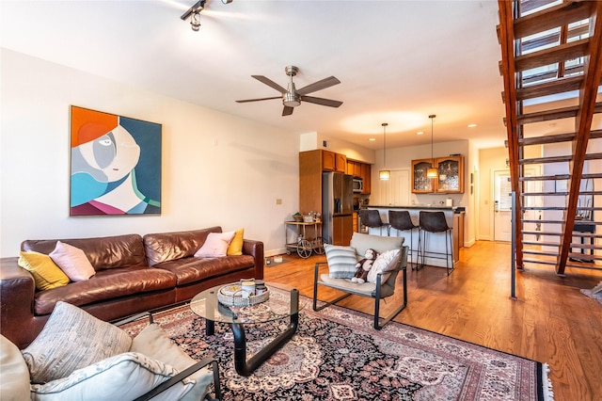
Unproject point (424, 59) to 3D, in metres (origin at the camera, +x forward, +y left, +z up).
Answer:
(2.94, -1.31, 1.48)

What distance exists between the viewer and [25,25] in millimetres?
2436

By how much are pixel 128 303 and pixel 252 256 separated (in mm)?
1526

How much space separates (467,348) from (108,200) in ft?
13.2

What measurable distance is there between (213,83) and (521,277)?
525 centimetres

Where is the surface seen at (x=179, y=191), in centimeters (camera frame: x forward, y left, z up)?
(416, 182, 13)

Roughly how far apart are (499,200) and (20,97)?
9.64 meters

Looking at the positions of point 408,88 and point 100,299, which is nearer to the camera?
point 100,299

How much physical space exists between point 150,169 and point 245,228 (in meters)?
1.90

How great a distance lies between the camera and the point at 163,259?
11.3 ft

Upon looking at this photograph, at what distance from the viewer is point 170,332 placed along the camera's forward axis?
95.0 inches

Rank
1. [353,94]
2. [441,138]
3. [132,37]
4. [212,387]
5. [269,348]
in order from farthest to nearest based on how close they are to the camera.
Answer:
[441,138], [353,94], [132,37], [269,348], [212,387]

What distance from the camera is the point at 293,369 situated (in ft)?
6.24

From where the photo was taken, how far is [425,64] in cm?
304

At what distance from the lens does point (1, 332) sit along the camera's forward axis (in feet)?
6.67

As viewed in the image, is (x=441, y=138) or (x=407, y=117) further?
(x=441, y=138)

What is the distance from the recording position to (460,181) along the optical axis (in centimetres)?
668

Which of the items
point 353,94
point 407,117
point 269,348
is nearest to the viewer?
point 269,348

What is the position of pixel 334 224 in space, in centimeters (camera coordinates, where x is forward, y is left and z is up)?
(602, -72, -52)

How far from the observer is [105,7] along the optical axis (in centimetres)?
220

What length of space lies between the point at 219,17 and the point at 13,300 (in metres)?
2.68

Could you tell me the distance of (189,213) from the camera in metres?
4.28

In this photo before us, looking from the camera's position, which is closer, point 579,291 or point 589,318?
point 589,318
